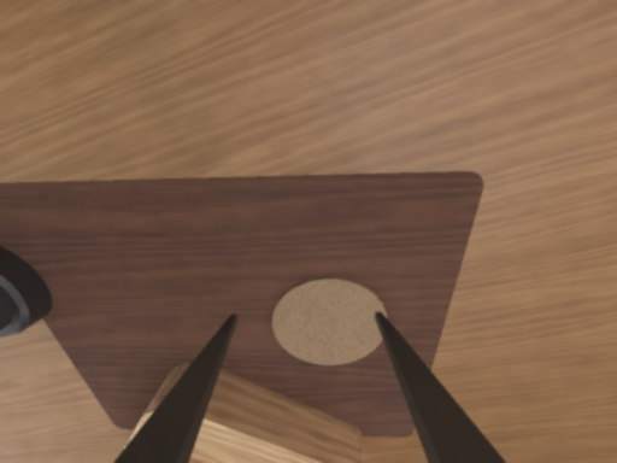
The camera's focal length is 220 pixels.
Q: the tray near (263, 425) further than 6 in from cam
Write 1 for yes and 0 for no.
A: 1
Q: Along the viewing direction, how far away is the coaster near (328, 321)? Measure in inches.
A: 7.5 in.
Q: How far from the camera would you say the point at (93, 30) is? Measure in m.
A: 0.119 m.
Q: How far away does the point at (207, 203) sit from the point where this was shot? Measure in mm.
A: 155 mm.
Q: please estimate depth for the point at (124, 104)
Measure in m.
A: 0.133 m.
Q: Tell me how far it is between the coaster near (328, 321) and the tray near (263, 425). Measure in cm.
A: 12.5 cm.
